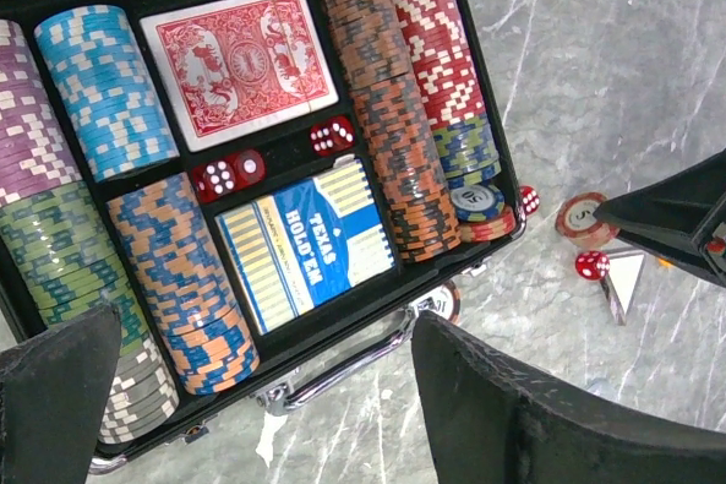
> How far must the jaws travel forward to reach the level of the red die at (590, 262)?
About 175 millimeters.
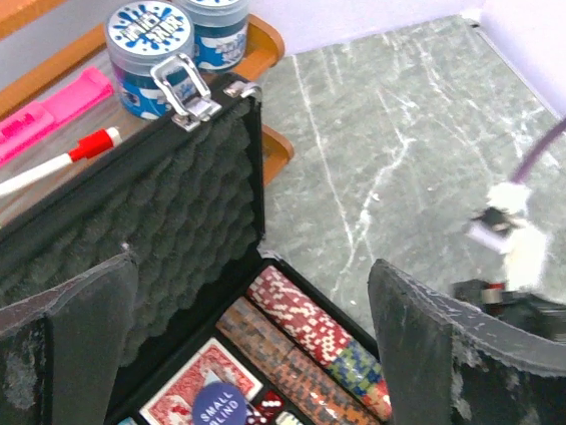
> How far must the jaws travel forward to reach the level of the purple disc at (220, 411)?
About 21 millimeters.
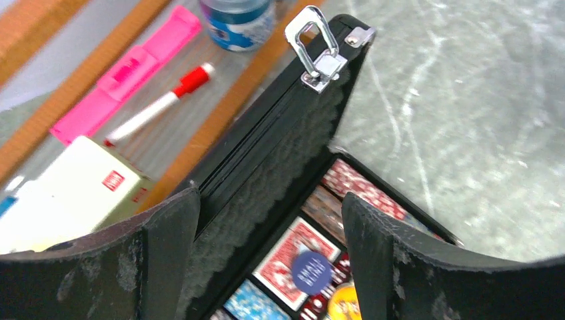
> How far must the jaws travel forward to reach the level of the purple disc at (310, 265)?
About 39 millimeters.
